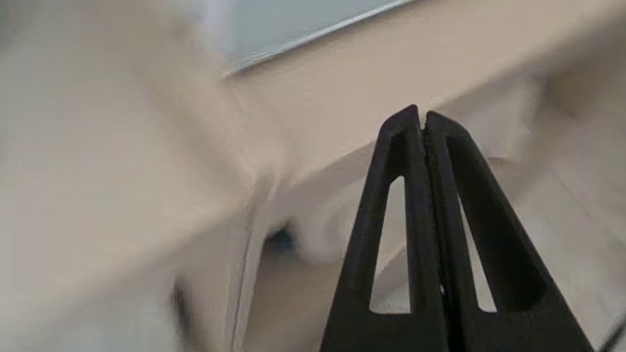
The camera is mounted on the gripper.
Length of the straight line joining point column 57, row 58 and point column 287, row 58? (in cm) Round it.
about 18 centimeters
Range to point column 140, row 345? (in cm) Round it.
about 77 centimeters
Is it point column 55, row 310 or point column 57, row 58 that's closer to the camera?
point column 55, row 310
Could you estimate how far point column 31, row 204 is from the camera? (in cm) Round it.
about 41 centimeters
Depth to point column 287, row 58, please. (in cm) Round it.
about 51 centimeters
